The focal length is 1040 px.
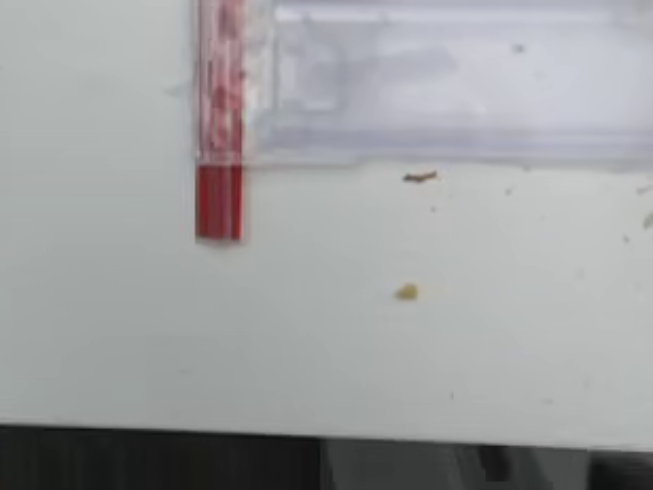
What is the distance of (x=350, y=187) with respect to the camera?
0.237 meters

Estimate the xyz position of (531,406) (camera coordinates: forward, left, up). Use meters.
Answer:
(0.247, -0.048, -0.038)

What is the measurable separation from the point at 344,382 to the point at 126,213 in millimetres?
65

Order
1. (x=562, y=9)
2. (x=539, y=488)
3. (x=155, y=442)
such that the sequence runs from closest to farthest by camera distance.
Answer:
(x=562, y=9)
(x=539, y=488)
(x=155, y=442)

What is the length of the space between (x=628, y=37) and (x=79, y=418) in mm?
152

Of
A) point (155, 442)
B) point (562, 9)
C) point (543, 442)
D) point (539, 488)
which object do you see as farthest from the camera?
point (155, 442)

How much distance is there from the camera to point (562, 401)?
9.72 inches

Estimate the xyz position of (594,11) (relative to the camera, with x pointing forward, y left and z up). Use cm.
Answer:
(22.7, -5.7, 4.9)

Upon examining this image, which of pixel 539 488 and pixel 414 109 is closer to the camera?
pixel 414 109

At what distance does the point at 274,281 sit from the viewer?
0.790 feet

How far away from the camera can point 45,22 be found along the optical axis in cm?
22.9

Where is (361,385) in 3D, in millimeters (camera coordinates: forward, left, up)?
(246, -8, -33)

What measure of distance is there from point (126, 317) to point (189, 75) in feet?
0.191

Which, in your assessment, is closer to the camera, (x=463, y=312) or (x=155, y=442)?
(x=463, y=312)

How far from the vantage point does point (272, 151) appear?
23.4 centimetres

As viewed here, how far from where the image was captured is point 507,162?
23.5cm

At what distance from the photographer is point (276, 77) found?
0.231 meters

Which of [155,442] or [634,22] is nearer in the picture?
[634,22]

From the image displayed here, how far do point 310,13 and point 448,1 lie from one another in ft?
0.097

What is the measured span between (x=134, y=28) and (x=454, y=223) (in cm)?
8.3

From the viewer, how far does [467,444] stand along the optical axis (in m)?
0.250

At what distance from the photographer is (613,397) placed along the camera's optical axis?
247mm

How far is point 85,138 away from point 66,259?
0.029m
